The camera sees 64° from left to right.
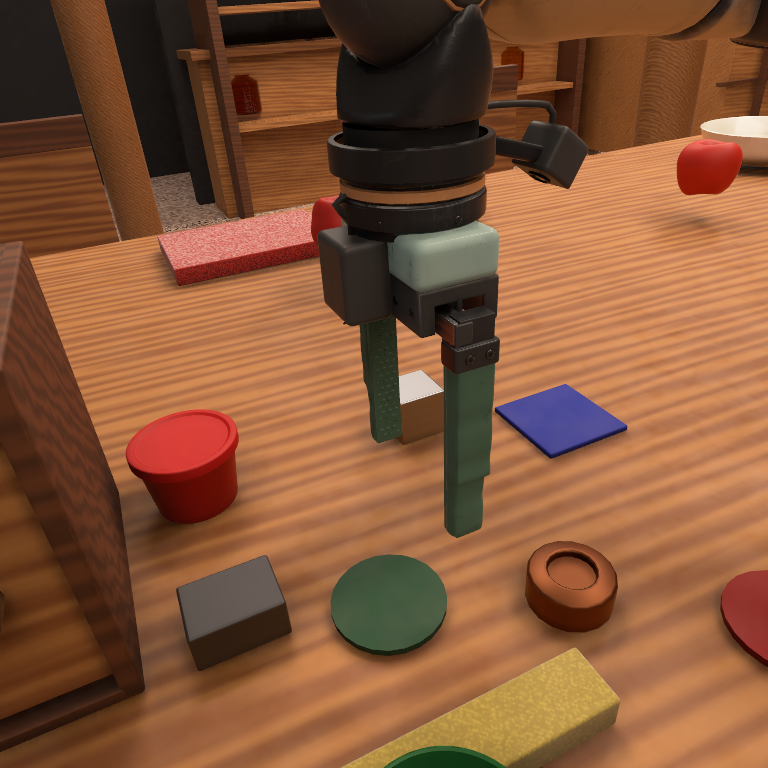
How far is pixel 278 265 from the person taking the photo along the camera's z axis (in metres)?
0.974

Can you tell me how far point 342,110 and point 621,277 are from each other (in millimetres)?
689

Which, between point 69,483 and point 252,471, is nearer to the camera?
point 69,483

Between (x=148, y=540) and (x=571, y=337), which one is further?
(x=571, y=337)

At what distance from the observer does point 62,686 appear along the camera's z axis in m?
0.341

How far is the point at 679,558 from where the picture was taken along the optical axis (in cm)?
41.8

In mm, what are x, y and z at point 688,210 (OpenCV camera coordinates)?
(539, -307, 1079)

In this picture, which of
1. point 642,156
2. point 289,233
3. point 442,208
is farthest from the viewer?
point 642,156

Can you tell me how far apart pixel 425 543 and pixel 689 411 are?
293 millimetres

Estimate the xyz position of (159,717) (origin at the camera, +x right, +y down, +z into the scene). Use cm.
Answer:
(-12.7, 18.9, 34.5)

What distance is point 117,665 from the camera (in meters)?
0.341

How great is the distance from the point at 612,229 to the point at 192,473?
84.0 cm

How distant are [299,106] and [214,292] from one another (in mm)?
3537

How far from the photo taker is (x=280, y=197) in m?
4.203

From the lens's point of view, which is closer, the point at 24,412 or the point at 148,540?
the point at 24,412

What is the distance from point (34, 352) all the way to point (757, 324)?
2.366 ft

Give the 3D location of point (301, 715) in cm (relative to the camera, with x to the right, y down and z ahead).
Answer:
(-4.6, 18.5, 34.1)

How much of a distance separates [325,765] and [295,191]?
13.915ft

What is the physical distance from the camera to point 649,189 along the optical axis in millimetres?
1211

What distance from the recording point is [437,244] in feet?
0.773

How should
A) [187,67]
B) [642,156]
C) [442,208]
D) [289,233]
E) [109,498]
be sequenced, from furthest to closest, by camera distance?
1. [187,67]
2. [642,156]
3. [289,233]
4. [109,498]
5. [442,208]

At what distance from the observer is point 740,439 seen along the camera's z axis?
52.4 centimetres

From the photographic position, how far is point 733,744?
313 mm
